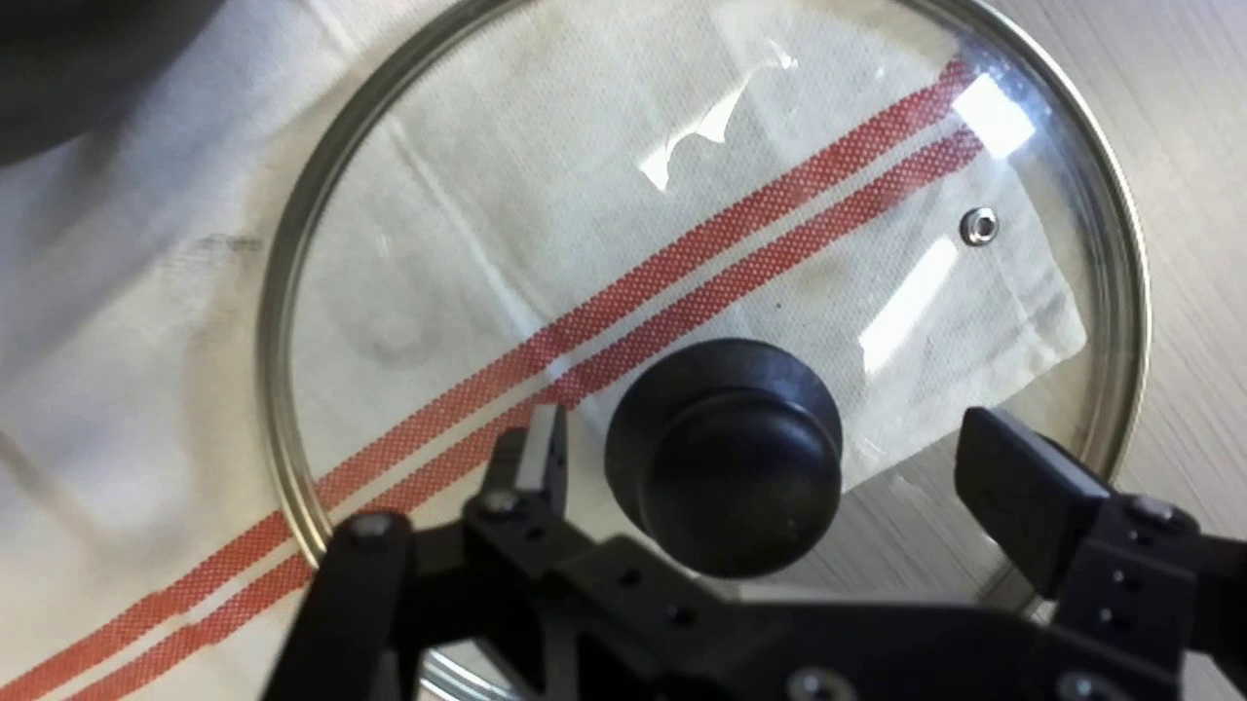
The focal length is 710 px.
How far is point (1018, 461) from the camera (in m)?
0.137
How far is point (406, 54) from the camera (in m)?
0.185
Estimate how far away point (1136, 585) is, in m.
0.091
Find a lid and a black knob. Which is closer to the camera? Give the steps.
Lid: pixel (621, 181), depth ≈ 19.5 cm
Black knob: pixel (725, 422), depth ≈ 17.1 cm
Comparison: 17.1 < 19.5
Closer: black knob
